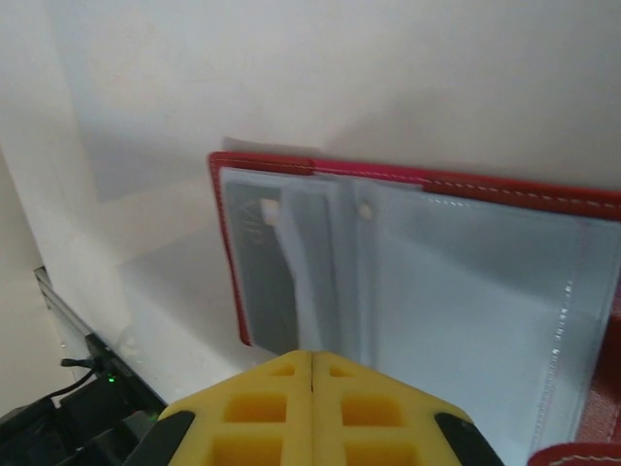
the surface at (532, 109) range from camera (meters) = 0.090
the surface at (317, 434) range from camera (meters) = 0.058
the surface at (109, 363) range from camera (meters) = 0.463
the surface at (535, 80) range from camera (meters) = 0.087
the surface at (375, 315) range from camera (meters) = 0.146
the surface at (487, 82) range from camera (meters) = 0.094
